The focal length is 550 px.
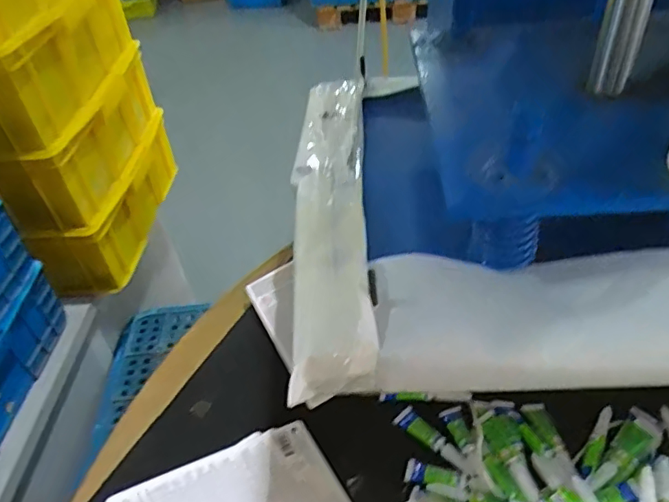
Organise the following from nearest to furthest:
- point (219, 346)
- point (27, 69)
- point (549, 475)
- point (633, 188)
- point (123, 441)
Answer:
point (633, 188), point (549, 475), point (123, 441), point (219, 346), point (27, 69)

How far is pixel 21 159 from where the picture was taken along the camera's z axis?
740mm

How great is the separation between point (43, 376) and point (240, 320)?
0.407 metres

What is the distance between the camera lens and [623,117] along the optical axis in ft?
1.385

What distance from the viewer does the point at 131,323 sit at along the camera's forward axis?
3.395 feet

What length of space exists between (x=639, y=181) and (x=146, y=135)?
85.9 cm

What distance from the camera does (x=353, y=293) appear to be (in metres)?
0.394

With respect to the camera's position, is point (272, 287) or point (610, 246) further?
point (272, 287)

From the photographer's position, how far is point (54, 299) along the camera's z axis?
2.776 ft

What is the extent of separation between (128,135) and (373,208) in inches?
24.96

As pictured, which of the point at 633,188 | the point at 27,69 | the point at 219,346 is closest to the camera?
the point at 633,188

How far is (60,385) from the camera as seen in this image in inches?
33.46

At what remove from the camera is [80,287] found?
0.901 m

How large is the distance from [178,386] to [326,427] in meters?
0.159

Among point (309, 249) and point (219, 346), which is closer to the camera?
point (309, 249)

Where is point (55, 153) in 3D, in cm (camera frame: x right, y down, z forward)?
(-38.0, -13.3, 74.7)

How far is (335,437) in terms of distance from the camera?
49.9cm

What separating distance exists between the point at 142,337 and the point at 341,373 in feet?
2.457

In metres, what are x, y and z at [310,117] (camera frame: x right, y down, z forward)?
(-0.027, -0.149, 0.612)

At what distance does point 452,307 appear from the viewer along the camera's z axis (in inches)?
15.04

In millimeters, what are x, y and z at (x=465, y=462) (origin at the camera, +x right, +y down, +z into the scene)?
(109, 177, 460)

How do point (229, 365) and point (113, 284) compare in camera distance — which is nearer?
point (229, 365)

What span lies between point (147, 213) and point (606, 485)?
2.723 feet
